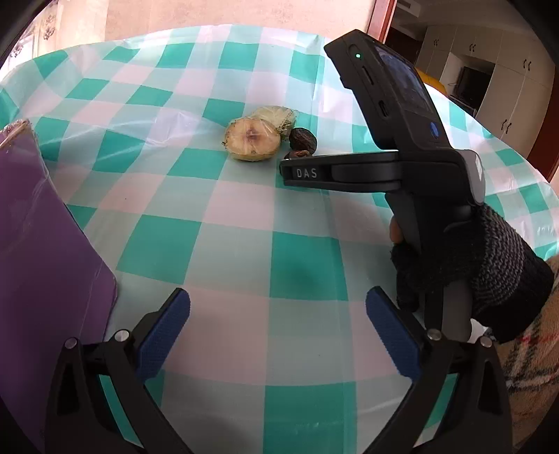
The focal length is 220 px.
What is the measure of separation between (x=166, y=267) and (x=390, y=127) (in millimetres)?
160

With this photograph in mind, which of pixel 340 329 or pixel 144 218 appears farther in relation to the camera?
pixel 144 218

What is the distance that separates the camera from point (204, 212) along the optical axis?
0.567 ft

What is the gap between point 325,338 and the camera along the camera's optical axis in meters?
0.122

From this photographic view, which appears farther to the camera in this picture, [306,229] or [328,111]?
[328,111]

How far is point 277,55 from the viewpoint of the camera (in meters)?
0.257

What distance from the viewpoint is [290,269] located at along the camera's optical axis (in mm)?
152

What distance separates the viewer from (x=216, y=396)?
0.088m

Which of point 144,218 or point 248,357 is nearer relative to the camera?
point 248,357

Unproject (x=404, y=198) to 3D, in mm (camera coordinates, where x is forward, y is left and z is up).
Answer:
(98, -65, 16)

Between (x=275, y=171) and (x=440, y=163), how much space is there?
0.179m

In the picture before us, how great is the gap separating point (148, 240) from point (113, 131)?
15.8cm

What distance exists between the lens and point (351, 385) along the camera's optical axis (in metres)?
0.102

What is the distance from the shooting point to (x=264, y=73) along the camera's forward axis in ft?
0.877

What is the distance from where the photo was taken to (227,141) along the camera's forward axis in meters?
0.212

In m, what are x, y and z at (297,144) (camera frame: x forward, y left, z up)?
(0.251, -0.024, 0.106)

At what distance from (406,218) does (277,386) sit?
0.395 feet

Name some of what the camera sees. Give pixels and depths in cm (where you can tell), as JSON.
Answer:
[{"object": "purple box", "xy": [35, 262]}, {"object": "teal-and-white checked plastic cloth", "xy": [210, 227], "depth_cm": 16.4}]
